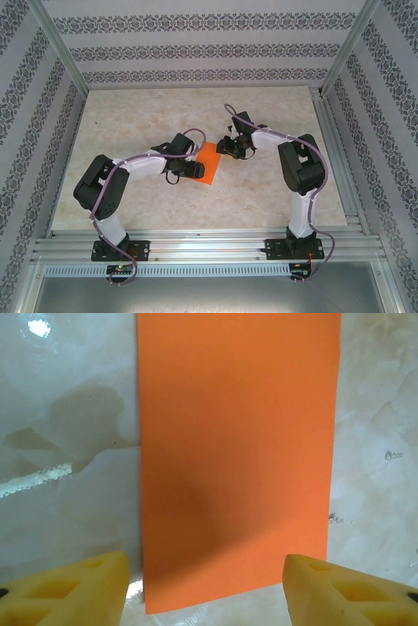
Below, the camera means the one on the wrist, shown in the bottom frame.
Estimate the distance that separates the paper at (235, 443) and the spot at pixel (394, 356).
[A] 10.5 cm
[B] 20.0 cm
A
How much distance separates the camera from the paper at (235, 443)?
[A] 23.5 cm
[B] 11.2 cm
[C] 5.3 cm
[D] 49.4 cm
B
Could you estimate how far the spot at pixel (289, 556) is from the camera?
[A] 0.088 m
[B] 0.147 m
A
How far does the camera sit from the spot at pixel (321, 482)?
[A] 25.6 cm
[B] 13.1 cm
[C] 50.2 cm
B
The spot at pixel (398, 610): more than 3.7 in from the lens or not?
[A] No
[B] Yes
A
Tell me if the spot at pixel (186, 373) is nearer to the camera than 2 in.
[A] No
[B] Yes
A
